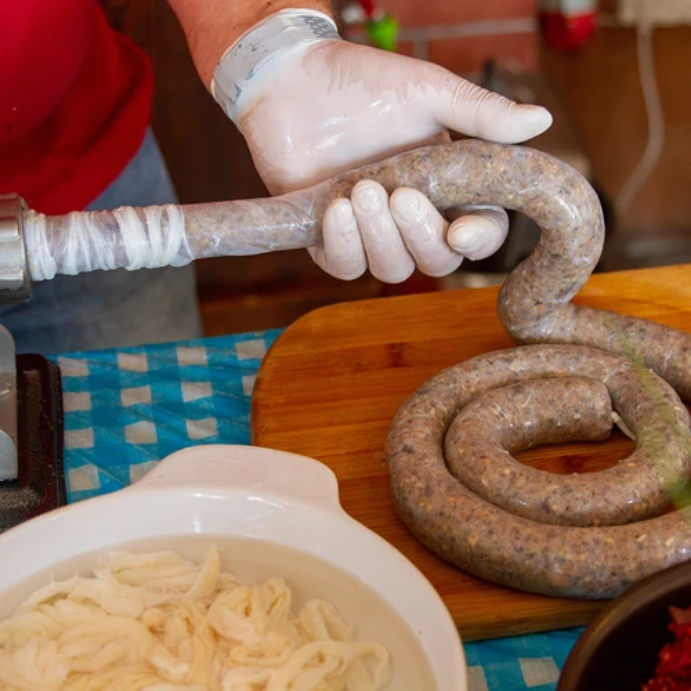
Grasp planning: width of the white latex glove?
11.3 cm.
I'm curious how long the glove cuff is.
6.9 cm.
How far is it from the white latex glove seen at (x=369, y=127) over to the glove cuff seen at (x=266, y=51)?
6.7 cm.
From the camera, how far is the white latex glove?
80.4 cm.
